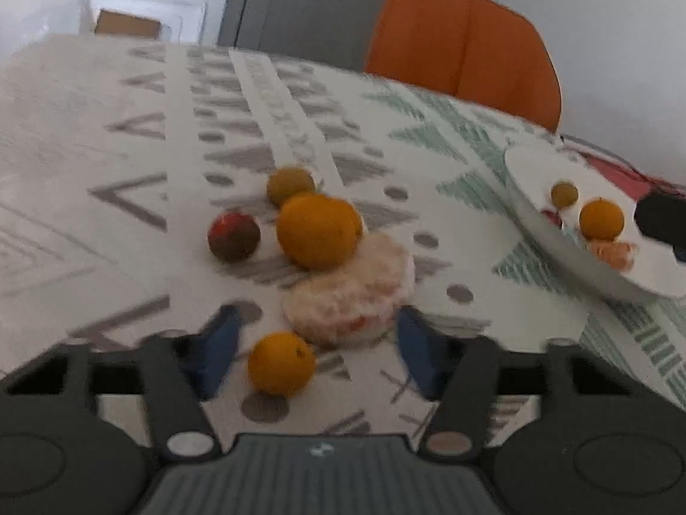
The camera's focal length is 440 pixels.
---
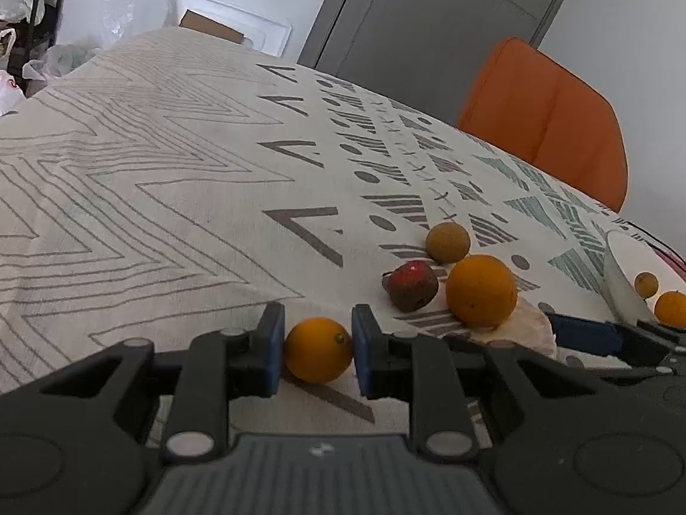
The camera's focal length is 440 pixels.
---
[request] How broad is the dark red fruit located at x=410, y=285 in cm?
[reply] 2.6 cm.
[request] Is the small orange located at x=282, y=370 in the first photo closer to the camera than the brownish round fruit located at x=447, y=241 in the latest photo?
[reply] Yes.
